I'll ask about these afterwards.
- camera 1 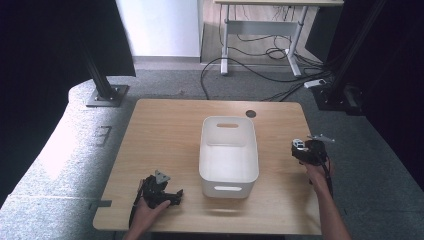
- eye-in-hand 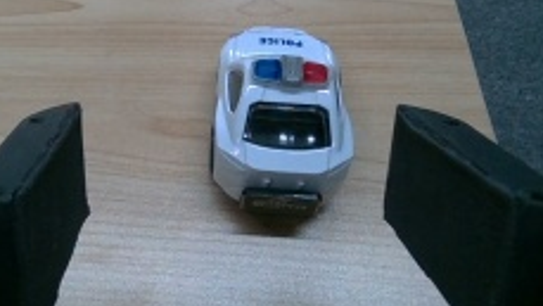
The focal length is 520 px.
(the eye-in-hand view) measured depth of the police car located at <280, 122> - 14.7 cm
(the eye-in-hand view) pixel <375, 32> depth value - 20.6 cm
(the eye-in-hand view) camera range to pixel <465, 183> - 8.3 cm
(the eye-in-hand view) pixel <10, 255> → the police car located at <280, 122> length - 9.2 cm
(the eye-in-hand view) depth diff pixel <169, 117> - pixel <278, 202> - 2.6 cm
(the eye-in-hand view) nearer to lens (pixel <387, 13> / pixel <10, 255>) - Pixel <10, 255>
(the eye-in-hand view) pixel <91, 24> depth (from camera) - 19.0 cm
